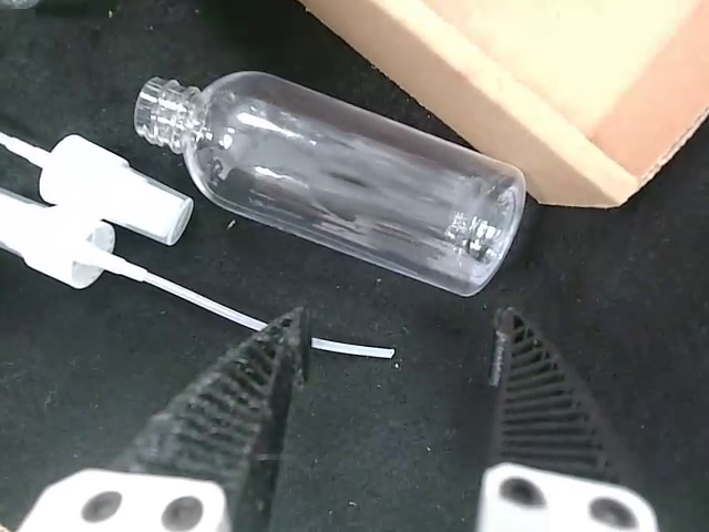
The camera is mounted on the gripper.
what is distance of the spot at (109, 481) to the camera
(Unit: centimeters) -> 7.8 cm
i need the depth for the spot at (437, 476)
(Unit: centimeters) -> 18.2 cm
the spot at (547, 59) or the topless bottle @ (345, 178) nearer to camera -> The topless bottle @ (345, 178)
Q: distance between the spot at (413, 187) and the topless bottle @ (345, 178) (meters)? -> 0.019 m
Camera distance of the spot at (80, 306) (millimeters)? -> 173 mm
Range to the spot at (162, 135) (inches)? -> 5.7 in
